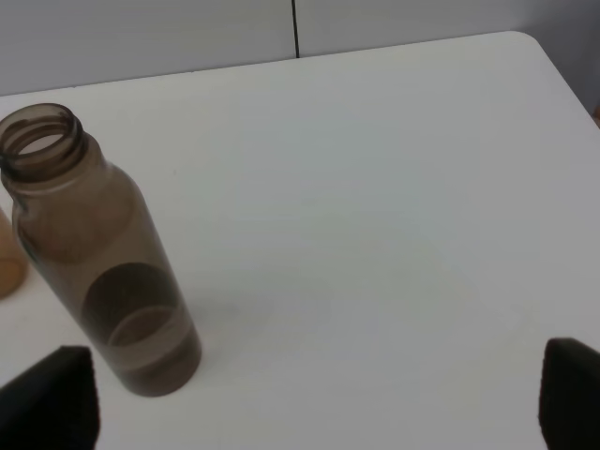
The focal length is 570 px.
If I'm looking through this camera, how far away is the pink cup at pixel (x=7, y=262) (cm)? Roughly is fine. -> Depth: 46 cm.
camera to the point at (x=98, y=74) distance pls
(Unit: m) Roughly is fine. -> Roughly 0.68 m from the viewpoint.
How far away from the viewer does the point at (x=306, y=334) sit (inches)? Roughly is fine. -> Its depth is about 17 in.
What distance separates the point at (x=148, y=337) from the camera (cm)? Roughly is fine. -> The camera is 36 cm from the point at (x=148, y=337).
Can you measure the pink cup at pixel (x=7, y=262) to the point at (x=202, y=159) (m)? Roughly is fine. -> About 0.20 m.
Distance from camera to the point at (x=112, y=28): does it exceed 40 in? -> no
